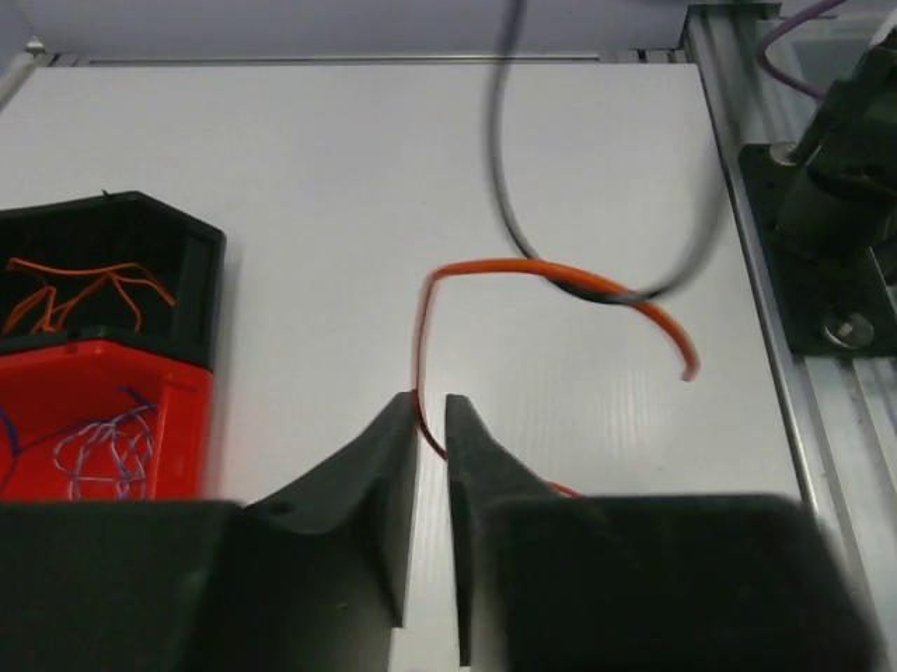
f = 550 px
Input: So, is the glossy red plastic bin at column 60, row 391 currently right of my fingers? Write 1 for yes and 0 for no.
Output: 0
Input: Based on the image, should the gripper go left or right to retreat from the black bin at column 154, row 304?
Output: right
